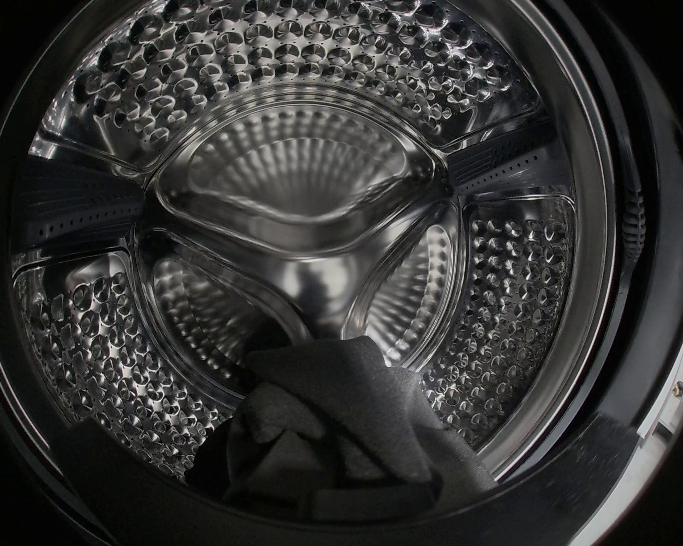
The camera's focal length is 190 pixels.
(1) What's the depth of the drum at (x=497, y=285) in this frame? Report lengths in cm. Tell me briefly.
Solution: Maybe 23.3 centimeters.
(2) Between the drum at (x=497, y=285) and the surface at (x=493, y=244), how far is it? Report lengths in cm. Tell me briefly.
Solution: That's roughly 6.5 centimeters.
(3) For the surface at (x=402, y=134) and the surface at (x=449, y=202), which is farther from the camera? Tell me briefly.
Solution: The more distant is the surface at (x=449, y=202).
